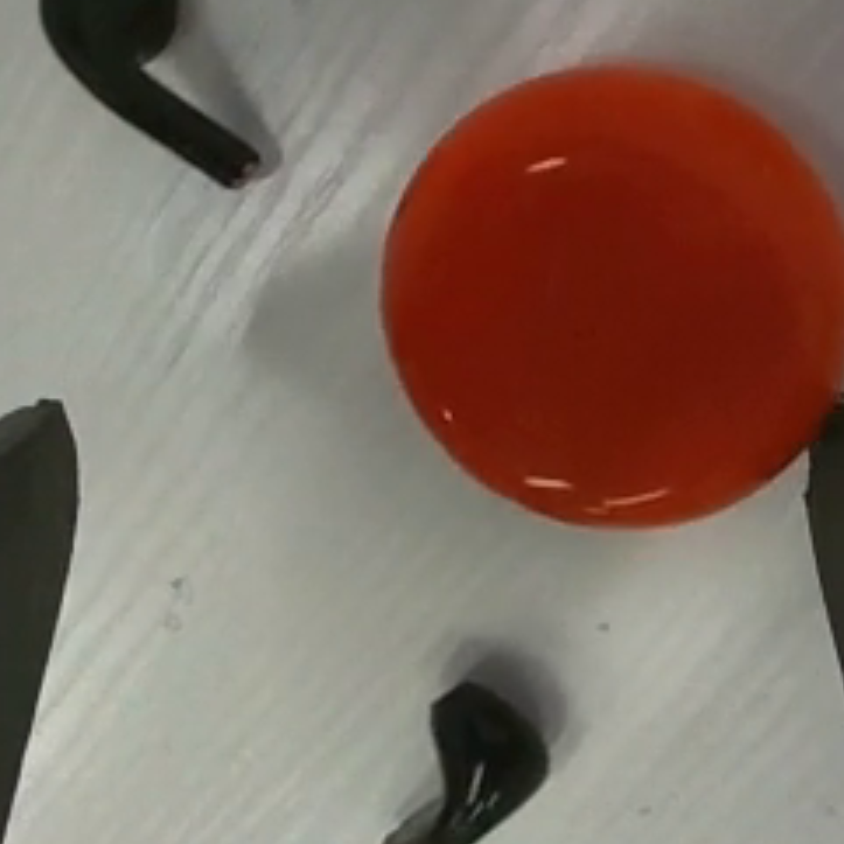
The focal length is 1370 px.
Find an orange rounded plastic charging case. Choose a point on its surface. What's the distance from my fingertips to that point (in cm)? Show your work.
Where the fingertips would meet: pixel (438, 432), depth ≈ 14.9 cm
Orange rounded plastic charging case: pixel (614, 299), depth ≈ 13.7 cm
Forward = object depth - fingertip depth = 13.7 - 14.9 = -1.2 cm
Right of the fingertips ≈ 1.8 cm
Down from the fingertips ≈ -1.5 cm
Distance = sqrt(forward^2 + right^2 + down^2) = sqrt((-1.2)^2 + 1.8^2 + (-1.5)^2) = 2.6 cm
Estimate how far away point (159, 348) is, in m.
0.175
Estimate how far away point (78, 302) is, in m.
0.177
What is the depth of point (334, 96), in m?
0.159
